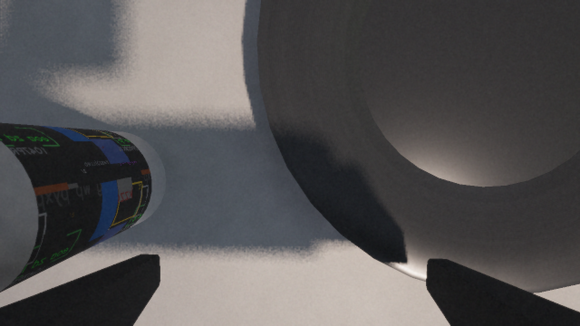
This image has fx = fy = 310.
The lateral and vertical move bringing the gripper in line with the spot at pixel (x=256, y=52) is 17 millimeters left and 89 millimeters up.
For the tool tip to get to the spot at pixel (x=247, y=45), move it 21 millimeters left, 92 millimeters up and 40 millimeters forward.
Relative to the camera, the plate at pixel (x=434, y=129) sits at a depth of 145 millimeters.
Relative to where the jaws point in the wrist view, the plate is 53 millimeters up.
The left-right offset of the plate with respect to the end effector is 65 millimeters right.
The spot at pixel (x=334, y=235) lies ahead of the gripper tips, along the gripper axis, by 35 millimeters.
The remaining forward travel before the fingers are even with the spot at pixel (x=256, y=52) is 40 millimeters.
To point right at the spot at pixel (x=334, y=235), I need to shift 20 millimeters right and 1 millimeter up.
